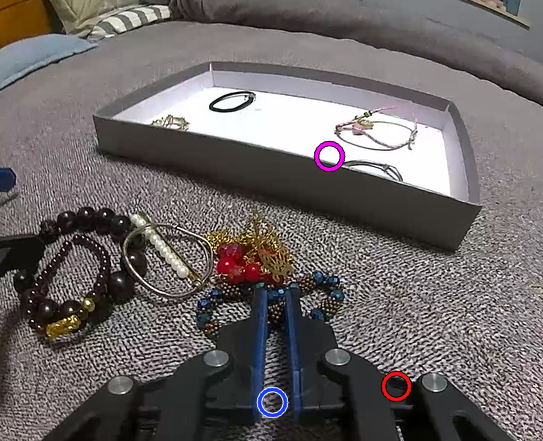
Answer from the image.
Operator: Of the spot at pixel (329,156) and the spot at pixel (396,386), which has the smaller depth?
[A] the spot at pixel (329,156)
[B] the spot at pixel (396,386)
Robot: B
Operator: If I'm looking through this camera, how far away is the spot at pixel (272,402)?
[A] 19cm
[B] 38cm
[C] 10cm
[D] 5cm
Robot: C
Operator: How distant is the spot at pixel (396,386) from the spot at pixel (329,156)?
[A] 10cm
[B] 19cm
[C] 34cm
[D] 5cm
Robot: B
